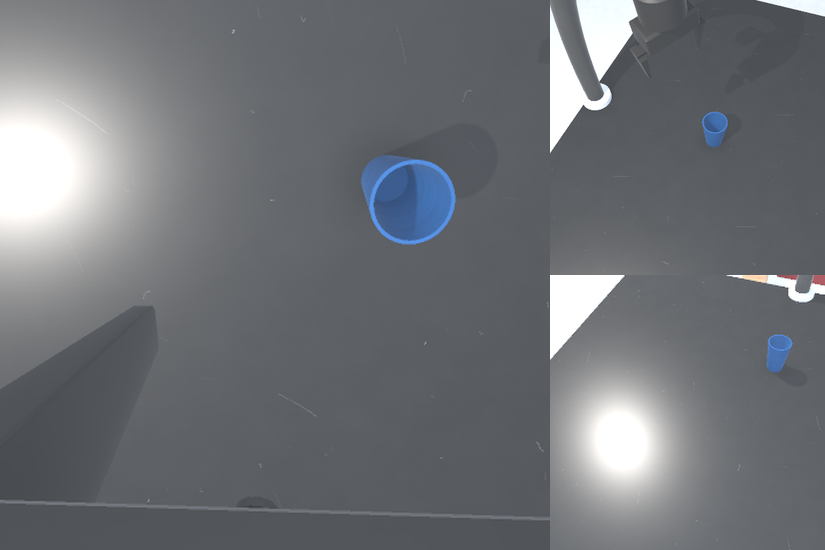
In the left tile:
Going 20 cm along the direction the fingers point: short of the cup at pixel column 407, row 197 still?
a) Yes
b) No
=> a
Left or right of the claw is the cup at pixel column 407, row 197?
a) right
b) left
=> a
